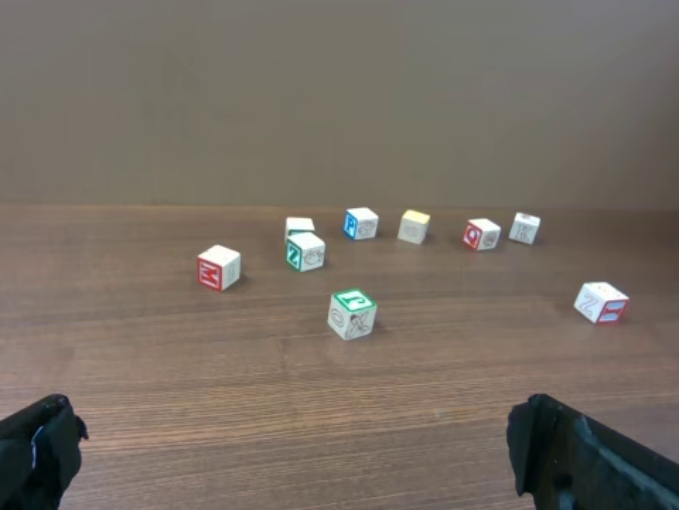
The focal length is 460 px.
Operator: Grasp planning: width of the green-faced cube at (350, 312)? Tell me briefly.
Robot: Around 4.0 cm, I'd say.
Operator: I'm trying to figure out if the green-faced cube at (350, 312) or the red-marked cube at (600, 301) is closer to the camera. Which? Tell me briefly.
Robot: The green-faced cube.
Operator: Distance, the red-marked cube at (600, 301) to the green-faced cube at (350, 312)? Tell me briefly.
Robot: Looks like 26.1 cm.
